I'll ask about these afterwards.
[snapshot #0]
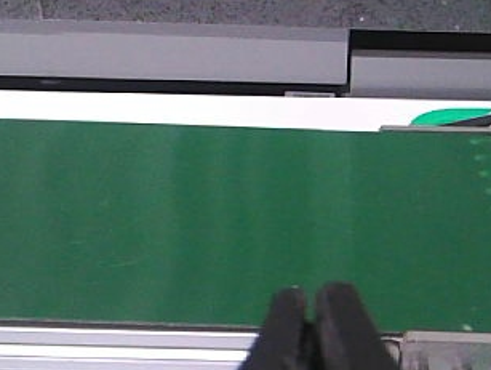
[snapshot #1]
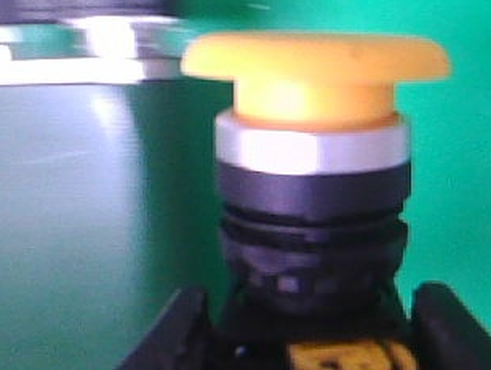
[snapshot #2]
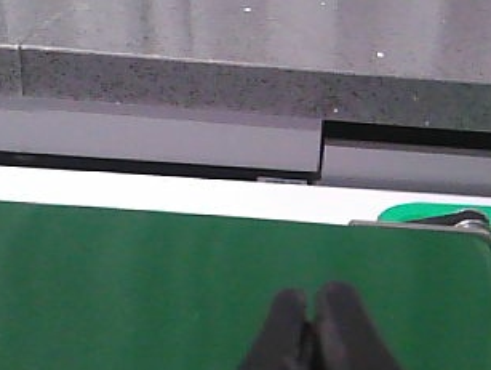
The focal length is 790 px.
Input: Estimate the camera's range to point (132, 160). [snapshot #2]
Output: 62.5 cm.
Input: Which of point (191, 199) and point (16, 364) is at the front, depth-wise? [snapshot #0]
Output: Point (16, 364).
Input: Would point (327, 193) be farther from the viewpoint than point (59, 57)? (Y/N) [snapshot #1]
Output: N.
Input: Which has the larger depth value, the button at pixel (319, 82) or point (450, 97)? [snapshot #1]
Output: Point (450, 97).
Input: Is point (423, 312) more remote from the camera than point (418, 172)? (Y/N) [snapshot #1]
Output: N.
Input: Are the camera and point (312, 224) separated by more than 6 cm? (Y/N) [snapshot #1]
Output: Y.
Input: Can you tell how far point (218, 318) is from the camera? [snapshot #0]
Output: 27.8 cm.
